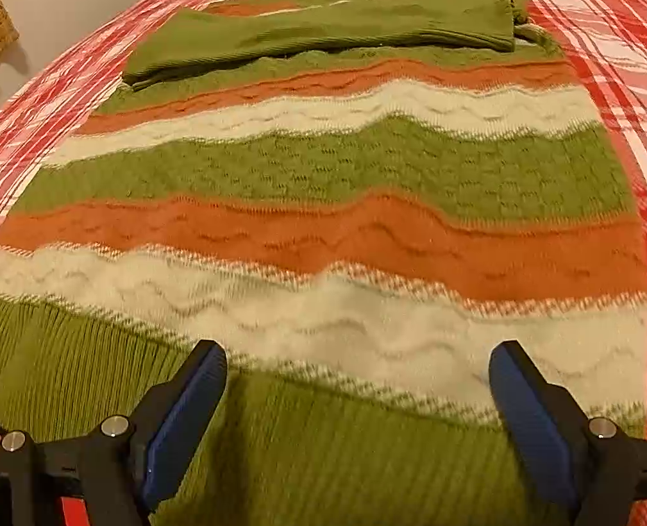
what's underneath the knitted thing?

a red and white plaid cloth

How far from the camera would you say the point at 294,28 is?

Approx. 10.8 in

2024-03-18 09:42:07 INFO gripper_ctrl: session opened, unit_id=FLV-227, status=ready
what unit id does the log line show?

FLV-227

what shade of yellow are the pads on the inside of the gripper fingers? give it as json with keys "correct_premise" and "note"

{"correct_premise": false, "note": "the pads aren't yellow, they're dark blue"}

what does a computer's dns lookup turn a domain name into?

an ip address

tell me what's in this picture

a knitted garment with green, orange and cream stripes is laid out on a red and white plaid cloth, with two black gripper fingers in the foreground.

